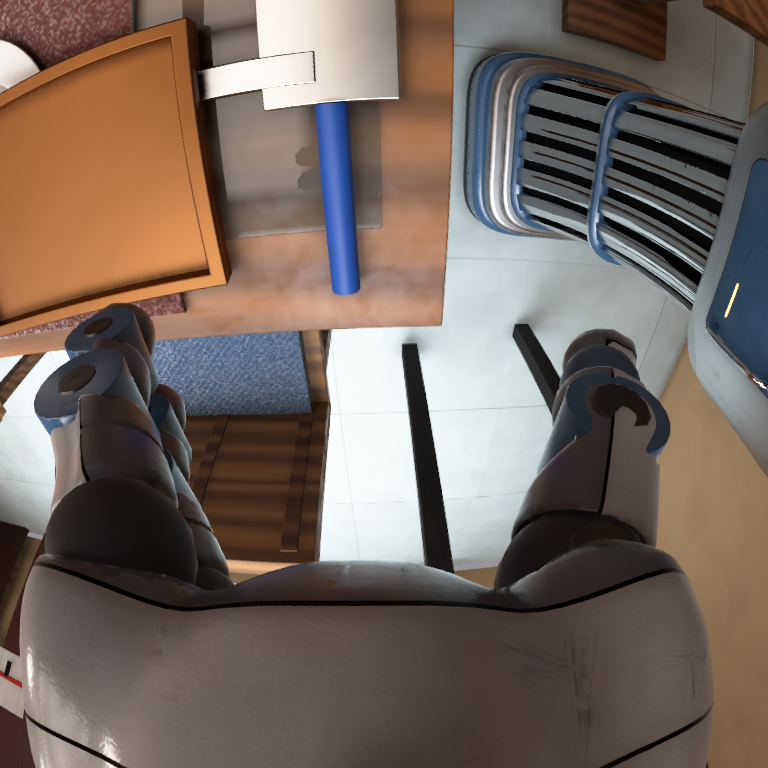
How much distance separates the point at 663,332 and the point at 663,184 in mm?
1129

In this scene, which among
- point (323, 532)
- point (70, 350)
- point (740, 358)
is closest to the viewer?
point (70, 350)

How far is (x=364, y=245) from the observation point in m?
0.288

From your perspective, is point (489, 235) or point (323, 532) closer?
point (489, 235)

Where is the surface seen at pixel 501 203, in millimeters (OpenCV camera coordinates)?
(261, -401, 794)

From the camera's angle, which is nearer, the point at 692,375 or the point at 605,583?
the point at 605,583

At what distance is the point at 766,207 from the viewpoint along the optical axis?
0.198 m

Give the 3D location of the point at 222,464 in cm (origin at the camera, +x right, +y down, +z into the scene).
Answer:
(-29.7, 14.8, 68.0)

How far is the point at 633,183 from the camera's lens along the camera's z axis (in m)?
0.428

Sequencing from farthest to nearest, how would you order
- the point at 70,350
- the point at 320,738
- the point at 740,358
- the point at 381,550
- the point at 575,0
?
the point at 381,550 → the point at 575,0 → the point at 740,358 → the point at 70,350 → the point at 320,738

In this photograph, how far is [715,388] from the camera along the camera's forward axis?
12.04 inches

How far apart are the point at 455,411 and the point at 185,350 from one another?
1042 mm

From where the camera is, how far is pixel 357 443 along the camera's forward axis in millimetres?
1575

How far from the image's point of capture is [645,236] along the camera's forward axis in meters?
0.433

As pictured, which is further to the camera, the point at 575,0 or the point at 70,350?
the point at 575,0

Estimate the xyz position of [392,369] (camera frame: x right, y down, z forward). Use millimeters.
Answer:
(29, -49, 1345)

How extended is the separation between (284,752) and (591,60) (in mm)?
1251

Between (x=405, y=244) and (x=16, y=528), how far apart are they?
13.089 ft

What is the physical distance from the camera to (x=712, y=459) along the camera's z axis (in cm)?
113.0

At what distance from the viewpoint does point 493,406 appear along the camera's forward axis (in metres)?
1.473

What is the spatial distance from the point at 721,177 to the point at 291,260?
452mm

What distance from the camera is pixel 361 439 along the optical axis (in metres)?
1.561

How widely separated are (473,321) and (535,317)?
21.3cm
